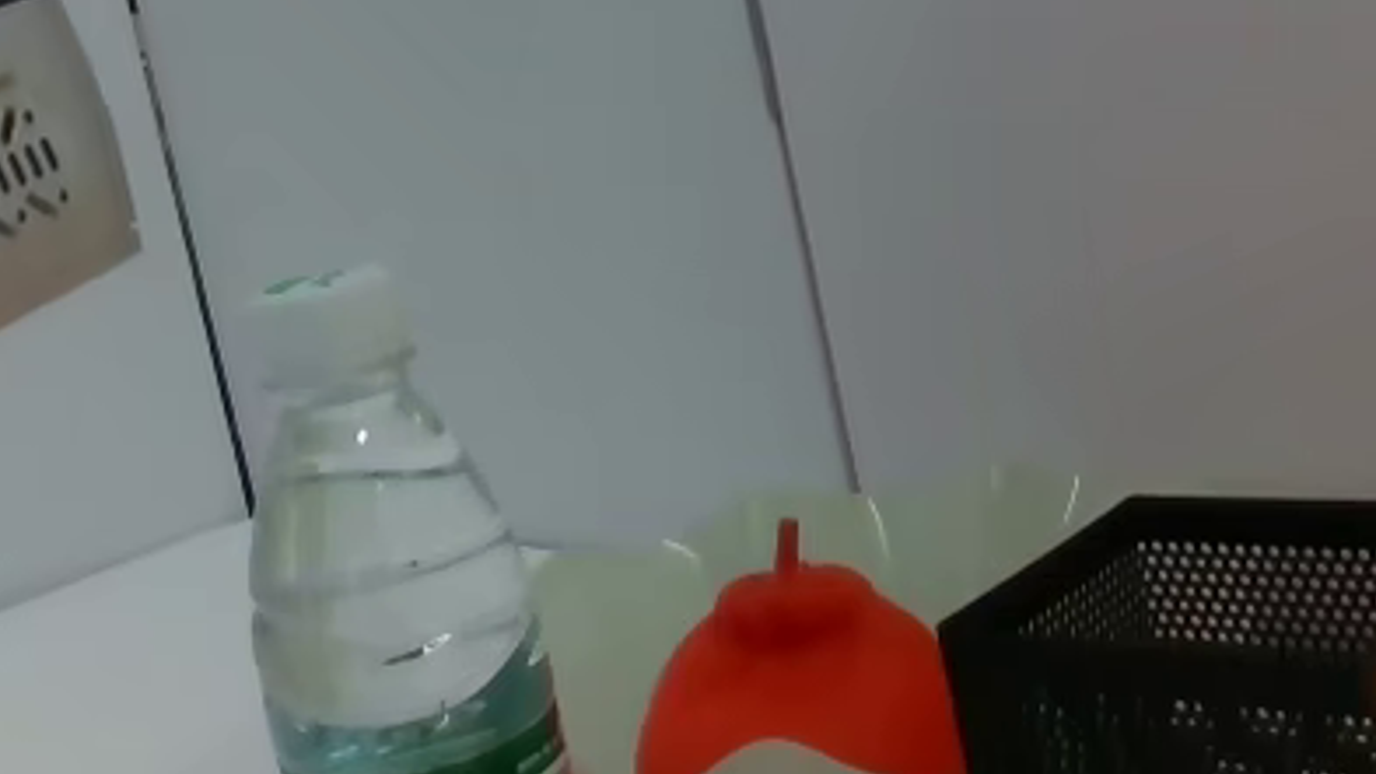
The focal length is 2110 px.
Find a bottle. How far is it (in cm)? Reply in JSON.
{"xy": [407, 726], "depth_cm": 42.2}
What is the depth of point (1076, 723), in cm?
34.1
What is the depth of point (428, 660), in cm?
42.5
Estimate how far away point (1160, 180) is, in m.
0.590
